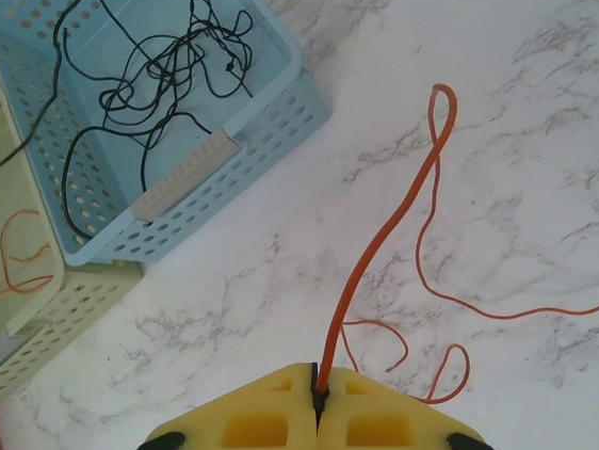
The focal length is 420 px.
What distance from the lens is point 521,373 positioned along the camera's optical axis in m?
0.236

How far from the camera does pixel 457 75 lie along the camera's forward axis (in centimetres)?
28.7

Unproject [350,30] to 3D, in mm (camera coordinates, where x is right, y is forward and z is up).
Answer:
(40, 329, 153)

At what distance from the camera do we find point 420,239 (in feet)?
0.903

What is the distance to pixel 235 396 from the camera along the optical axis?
0.075 meters

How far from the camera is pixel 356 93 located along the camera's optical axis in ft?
1.037

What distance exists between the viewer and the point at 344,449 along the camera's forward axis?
60mm

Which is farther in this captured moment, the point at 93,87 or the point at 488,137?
the point at 93,87

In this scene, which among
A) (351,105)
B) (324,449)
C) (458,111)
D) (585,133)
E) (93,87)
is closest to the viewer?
(324,449)

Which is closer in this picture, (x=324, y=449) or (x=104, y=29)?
(x=324, y=449)

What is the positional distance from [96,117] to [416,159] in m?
0.316

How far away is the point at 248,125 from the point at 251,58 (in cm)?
13.2

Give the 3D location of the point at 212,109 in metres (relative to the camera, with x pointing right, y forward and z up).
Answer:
(-0.074, 0.365, 0.100)

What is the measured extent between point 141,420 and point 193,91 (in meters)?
0.279

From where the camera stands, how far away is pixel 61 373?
379 mm

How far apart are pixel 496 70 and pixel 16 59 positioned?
0.413 meters

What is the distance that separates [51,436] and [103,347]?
91 mm

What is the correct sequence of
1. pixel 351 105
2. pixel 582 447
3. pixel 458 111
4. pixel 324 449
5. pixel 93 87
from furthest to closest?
pixel 93 87
pixel 351 105
pixel 458 111
pixel 582 447
pixel 324 449

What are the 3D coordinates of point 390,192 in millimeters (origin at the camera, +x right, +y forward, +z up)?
(63, 290, 23)

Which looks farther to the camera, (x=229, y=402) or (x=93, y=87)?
(x=93, y=87)

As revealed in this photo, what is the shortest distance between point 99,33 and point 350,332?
394 millimetres

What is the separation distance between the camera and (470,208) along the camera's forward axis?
10.48 inches

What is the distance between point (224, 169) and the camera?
11.25 inches
